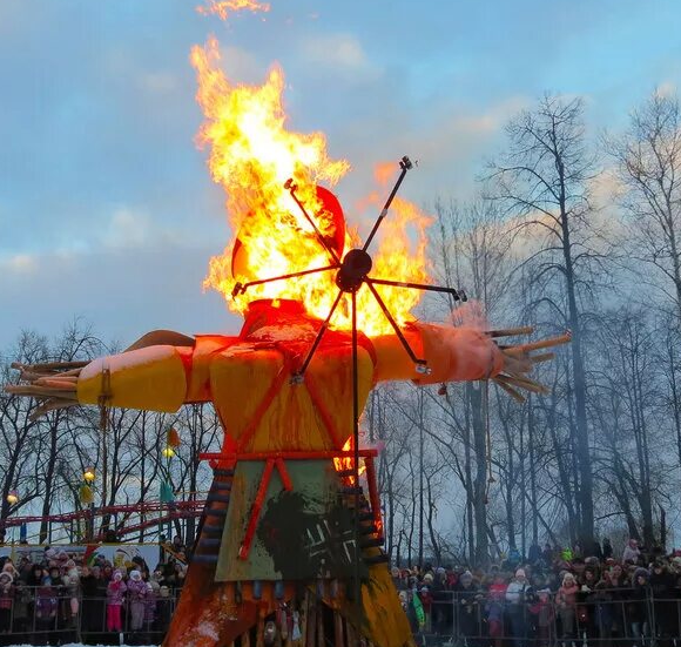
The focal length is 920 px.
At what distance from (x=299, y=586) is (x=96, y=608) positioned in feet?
38.9

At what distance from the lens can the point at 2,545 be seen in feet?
82.5

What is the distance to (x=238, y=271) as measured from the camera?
875cm

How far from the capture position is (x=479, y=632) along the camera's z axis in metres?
18.3

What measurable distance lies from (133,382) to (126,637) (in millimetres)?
12228

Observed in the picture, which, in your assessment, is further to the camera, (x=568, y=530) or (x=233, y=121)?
(x=568, y=530)

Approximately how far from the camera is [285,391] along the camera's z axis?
8149 millimetres

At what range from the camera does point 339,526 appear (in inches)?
314

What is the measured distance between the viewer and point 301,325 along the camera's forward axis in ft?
28.3

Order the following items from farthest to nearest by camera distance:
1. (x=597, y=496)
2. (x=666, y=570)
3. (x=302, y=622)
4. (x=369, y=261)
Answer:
(x=597, y=496)
(x=666, y=570)
(x=302, y=622)
(x=369, y=261)

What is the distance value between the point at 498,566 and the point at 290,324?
58.5 ft

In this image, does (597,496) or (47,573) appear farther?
(597,496)

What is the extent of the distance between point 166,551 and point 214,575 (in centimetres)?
1734

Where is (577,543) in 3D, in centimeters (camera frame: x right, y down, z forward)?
(692, 643, 2703)

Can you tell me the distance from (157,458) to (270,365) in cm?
3744

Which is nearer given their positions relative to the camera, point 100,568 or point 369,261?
point 369,261

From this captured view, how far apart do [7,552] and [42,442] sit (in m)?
17.4

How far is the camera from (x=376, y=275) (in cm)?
878

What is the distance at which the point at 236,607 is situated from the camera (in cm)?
761

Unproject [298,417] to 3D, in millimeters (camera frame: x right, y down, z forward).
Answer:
(-373, 841, 8178)

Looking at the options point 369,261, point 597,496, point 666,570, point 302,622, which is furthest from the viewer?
point 597,496

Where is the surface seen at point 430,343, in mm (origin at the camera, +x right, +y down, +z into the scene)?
(845, 190, 8710)

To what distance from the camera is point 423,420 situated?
118 ft
